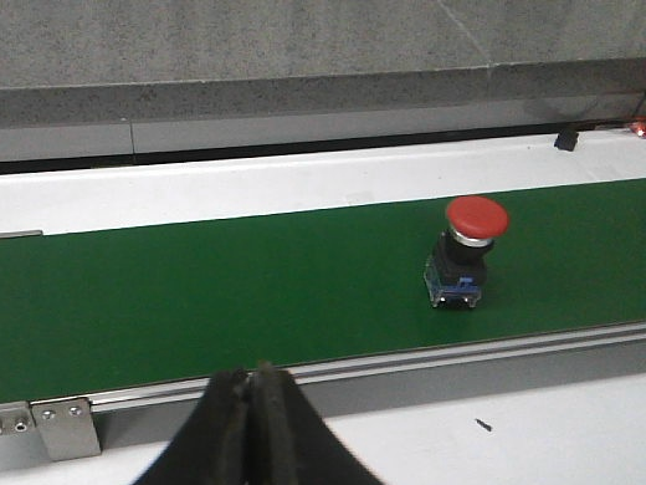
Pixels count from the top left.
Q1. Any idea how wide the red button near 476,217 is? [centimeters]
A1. 4

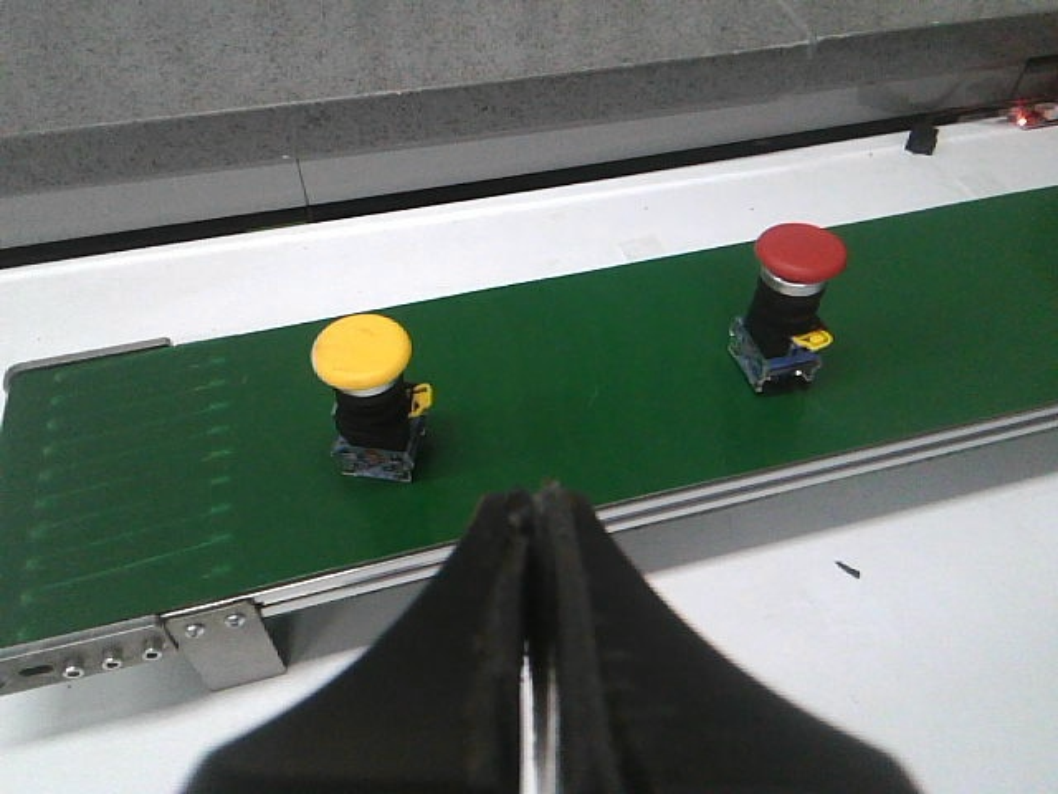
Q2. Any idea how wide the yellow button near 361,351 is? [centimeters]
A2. 4

